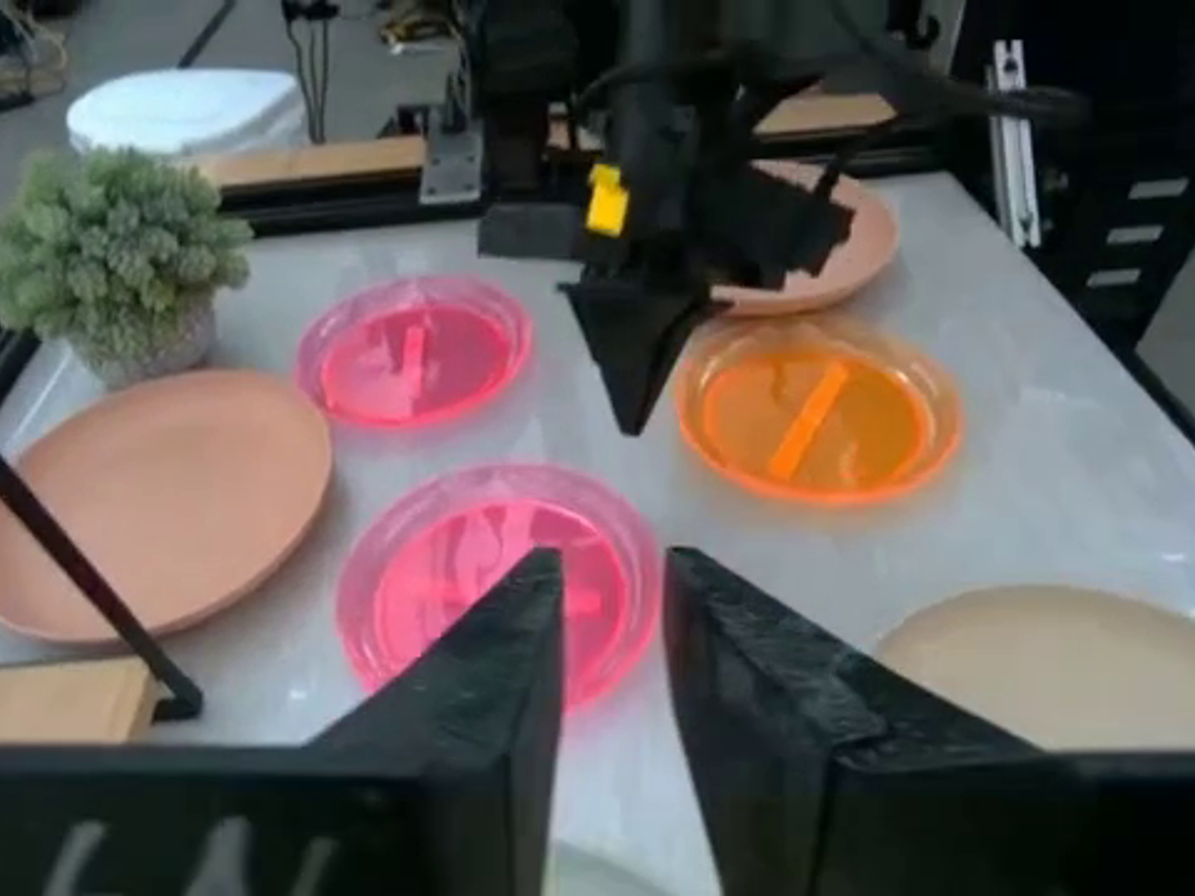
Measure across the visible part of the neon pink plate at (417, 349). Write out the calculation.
Physical size ~ 15.7 cm
Opposite edges: (299, 352), (526, 352)
Apparent size = 526 - 299 = 227 px
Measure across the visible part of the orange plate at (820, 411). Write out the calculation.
Physical size ~ 15.8 cm
Opposite edges: (678, 410), (959, 410)
Apparent size = 959 - 678 = 281 px
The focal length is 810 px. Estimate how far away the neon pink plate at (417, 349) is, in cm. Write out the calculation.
Depth = focal length * physical size / apparent size = 810 * 15.7 / 227 = 56.0 cm
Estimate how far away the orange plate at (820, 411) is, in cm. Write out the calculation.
Depth = focal length * physical size / apparent size = 810 * 15.8 / 281 = 45.5 cm
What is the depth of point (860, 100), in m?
0.770
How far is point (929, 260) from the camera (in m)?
0.581
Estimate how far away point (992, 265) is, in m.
0.569
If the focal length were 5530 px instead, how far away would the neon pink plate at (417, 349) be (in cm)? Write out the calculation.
Depth = focal length * physical size / apparent size = 5530 * 15.7 / 227 = 382.5 cm
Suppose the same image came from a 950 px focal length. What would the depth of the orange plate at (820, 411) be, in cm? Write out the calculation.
Depth = focal length * physical size / apparent size = 950 * 15.8 / 281 = 53.4 cm
